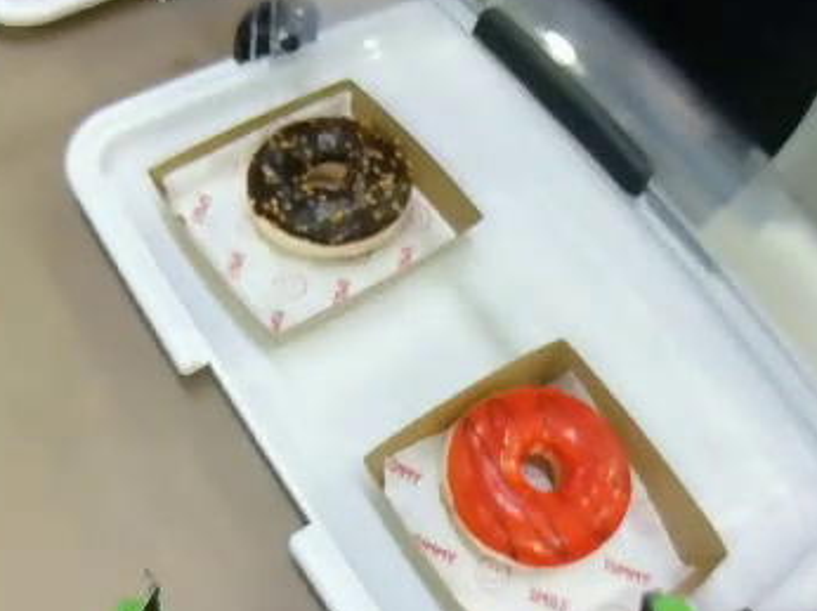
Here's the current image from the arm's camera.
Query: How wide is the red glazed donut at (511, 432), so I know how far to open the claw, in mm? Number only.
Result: 92
